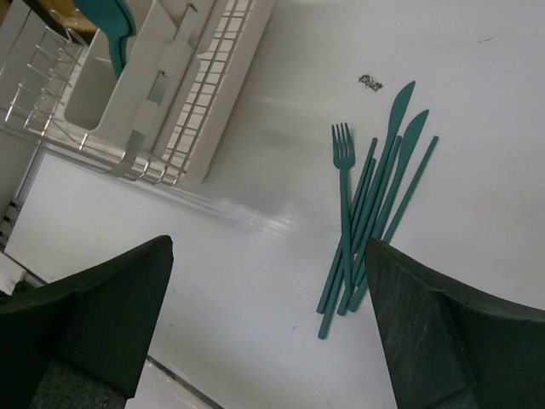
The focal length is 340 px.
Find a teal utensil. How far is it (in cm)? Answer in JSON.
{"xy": [343, 144], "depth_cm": 36.5}
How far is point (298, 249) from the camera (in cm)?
35.9
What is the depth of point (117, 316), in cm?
10.0
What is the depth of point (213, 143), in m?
0.413
